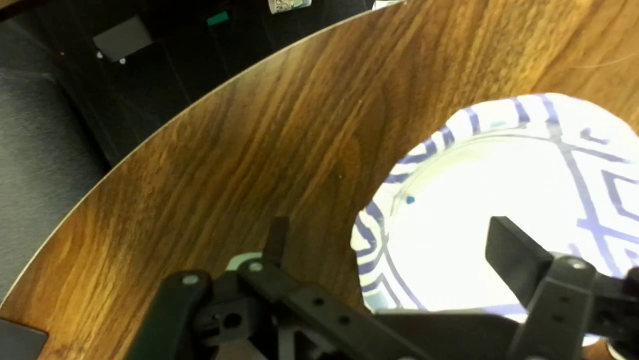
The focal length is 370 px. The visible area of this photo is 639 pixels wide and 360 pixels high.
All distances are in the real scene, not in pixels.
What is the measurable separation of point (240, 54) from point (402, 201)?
964 mm

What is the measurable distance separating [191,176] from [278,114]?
1.99 inches

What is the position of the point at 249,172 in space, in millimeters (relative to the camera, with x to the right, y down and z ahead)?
(-35, -5, 179)

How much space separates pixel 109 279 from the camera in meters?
0.18

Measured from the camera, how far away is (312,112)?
176 millimetres

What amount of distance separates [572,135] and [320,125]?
0.431ft

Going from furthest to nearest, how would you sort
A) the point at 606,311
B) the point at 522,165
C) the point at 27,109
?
the point at 27,109, the point at 522,165, the point at 606,311

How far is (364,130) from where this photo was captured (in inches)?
7.24

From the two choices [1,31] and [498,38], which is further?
[1,31]

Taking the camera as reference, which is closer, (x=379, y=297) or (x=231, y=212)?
(x=231, y=212)

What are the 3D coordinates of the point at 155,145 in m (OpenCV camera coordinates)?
(-0.076, -0.017, 0.167)

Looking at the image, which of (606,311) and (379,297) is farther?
(379,297)

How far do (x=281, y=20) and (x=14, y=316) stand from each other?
101.2 centimetres

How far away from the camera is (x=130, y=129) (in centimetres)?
104.0

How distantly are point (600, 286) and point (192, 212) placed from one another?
0.16 m

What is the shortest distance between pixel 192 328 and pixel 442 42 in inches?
6.41

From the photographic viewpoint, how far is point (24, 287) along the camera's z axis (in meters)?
0.17

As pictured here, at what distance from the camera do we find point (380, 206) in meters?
0.20

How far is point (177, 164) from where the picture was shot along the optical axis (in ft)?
0.56

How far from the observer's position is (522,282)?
0.435 ft

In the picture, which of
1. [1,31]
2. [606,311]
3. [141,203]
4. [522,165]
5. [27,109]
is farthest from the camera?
[1,31]

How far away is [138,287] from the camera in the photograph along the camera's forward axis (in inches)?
7.29

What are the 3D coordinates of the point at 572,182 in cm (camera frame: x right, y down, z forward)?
(14.1, 0.0, 20.6)
